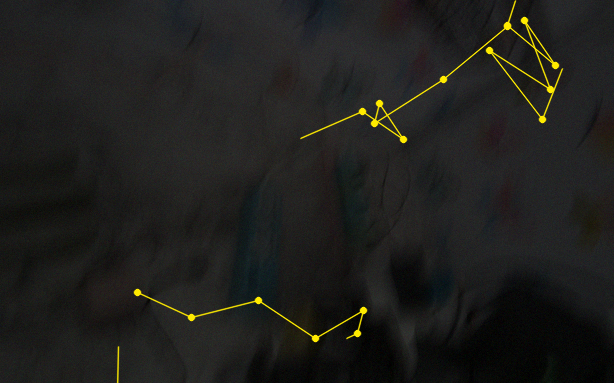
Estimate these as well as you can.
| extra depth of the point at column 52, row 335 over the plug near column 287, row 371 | 5.0 inches |
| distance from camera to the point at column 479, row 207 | 32.1 inches |
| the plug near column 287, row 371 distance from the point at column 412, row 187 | 33.9 inches |
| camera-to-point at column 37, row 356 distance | 7.6 inches |
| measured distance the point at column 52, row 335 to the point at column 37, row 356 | 0.6 inches |
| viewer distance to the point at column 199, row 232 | 13.0 inches |
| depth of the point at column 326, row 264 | 18.3 inches |
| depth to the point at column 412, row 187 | 34.3 inches |
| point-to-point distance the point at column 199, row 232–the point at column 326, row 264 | 8.8 inches |
